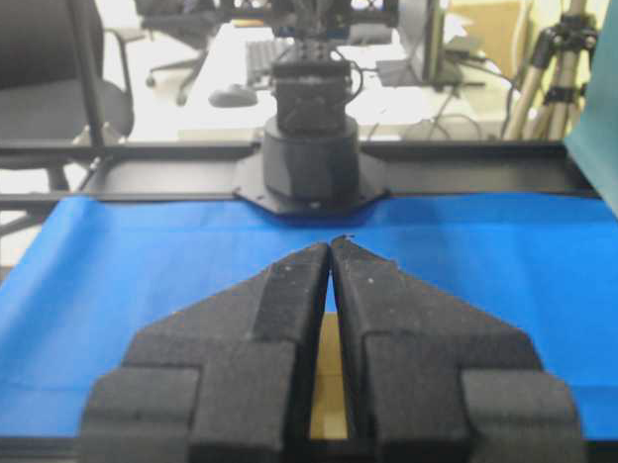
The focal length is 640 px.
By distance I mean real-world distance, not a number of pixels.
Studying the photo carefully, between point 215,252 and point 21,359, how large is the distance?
0.191 m

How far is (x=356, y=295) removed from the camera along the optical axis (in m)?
0.113

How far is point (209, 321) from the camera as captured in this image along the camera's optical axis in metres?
0.098

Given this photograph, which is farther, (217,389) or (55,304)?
(55,304)

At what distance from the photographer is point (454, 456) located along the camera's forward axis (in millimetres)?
78

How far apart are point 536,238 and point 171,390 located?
55.4 centimetres

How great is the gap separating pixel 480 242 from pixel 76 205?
1.346 ft

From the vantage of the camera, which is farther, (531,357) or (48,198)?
(48,198)

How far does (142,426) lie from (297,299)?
39 millimetres

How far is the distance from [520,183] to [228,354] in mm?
657

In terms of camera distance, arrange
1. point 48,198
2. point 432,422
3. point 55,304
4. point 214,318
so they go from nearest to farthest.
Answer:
1. point 432,422
2. point 214,318
3. point 55,304
4. point 48,198

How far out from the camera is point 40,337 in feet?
1.624

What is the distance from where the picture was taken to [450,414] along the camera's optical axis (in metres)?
0.078

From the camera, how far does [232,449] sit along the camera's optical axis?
79 mm

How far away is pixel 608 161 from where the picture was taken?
0.634m

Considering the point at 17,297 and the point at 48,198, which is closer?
the point at 17,297

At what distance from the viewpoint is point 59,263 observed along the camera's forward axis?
0.583m

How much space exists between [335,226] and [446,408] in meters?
0.552

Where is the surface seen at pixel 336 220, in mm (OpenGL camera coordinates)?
(27, 11, -637)

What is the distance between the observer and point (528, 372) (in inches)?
3.22

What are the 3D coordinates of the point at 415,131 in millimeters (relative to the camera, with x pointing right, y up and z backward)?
(194, 183, -1177)

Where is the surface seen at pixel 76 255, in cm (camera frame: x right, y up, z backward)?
(-21.5, -2.2, -59.5)

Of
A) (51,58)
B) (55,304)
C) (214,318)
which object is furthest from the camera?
(51,58)
